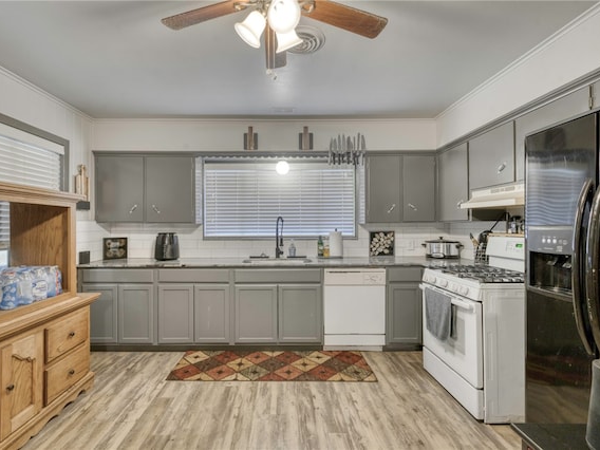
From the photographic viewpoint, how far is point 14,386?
1877 millimetres

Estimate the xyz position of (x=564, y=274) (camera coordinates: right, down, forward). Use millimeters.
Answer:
(1223, 227, 1538)

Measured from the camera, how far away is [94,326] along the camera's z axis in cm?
341

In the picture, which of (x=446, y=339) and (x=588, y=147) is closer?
(x=588, y=147)

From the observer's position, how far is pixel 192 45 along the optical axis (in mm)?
2291

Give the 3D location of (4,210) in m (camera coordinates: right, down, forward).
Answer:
(-2.34, -0.11, 2.65)

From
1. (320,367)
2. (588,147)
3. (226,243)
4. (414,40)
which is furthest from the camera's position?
(226,243)

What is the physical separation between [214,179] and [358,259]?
6.47 feet

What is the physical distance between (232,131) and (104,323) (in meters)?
2.47

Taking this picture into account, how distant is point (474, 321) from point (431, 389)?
31.8 inches

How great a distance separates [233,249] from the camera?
13.3 ft

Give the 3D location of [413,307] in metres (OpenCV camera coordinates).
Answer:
(1.16, 0.84, 3.39)

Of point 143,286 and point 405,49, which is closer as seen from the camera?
point 405,49

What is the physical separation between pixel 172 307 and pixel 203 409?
1.28 metres

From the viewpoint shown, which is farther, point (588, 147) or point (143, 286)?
point (143, 286)

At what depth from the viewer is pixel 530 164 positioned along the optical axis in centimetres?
168

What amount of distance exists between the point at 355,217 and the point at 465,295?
1904 millimetres

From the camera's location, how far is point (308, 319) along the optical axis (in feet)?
11.2

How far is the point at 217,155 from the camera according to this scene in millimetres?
3901

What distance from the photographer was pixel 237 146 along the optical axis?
12.8ft

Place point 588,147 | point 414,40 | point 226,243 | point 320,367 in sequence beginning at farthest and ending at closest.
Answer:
point 226,243 → point 320,367 → point 414,40 → point 588,147

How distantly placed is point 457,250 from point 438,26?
2.42 metres

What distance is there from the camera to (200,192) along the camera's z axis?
13.0 ft
